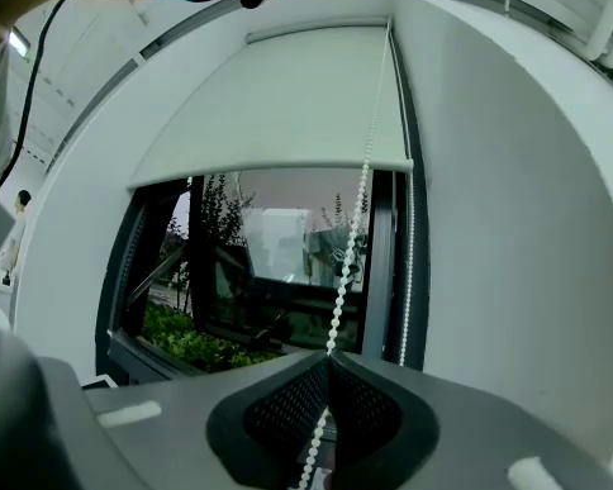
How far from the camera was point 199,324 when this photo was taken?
0.703 m

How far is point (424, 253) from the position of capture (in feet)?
0.766

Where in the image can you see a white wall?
(522,260)

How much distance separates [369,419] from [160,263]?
30.02 inches

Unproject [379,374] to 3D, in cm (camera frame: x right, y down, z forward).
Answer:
(2.9, 5.4, 6.6)

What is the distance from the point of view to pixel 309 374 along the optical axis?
82mm

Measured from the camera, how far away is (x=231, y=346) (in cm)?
79.0

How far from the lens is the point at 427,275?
0.729 feet

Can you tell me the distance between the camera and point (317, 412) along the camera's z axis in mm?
84

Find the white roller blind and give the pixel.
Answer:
(295, 105)

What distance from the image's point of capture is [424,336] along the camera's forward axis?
19.6 centimetres

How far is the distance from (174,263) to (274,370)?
28.76 inches

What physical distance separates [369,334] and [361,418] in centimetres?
19.7

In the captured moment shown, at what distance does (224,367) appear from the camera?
2.180 ft

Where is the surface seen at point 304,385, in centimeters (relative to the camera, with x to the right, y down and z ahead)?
(-0.3, 6.6, 7.7)

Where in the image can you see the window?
(269, 282)

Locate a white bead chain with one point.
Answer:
[357, 208]

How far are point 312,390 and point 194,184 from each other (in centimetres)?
76.0
